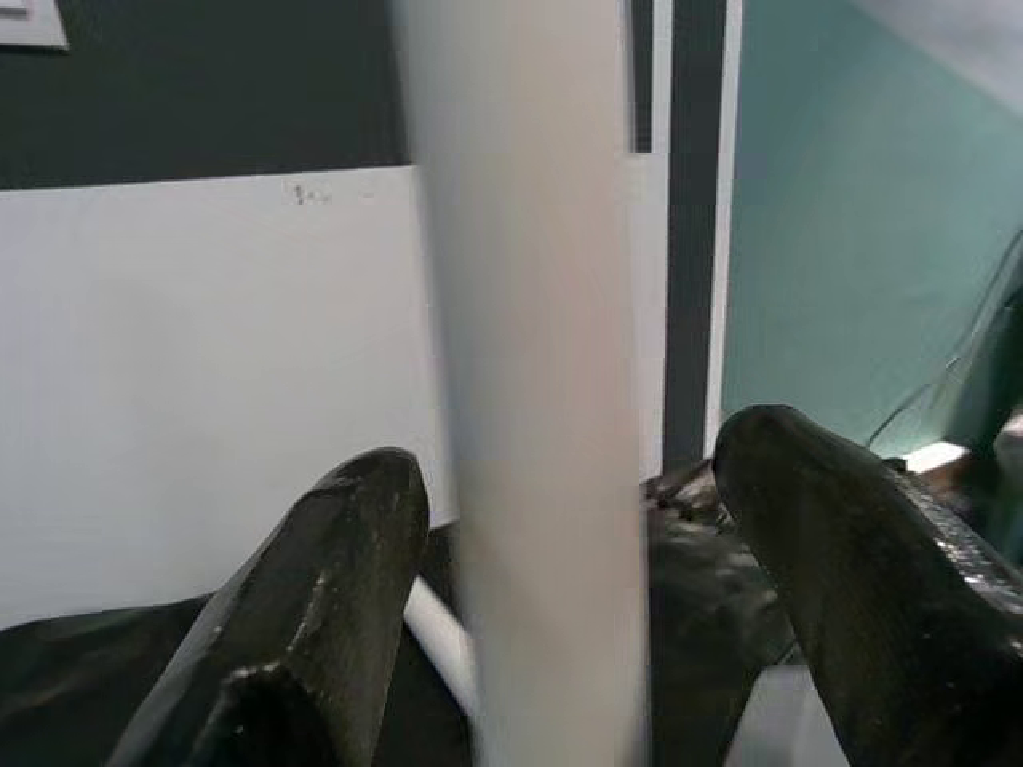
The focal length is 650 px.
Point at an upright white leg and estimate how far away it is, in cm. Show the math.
Location: (528, 353)
Endpoints: (447, 387), (634, 376)
Size in pixels = sqrt((634 - 447)**2 + (387 - 376)**2) = 187 px
Actual size ~ 2.7 cm
Distance = focal length * actual size / size in pixels = 650 * 2.7 / 187 = 9.4 cm
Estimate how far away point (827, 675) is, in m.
0.07
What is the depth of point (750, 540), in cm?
9.5
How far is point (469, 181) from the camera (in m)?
0.08
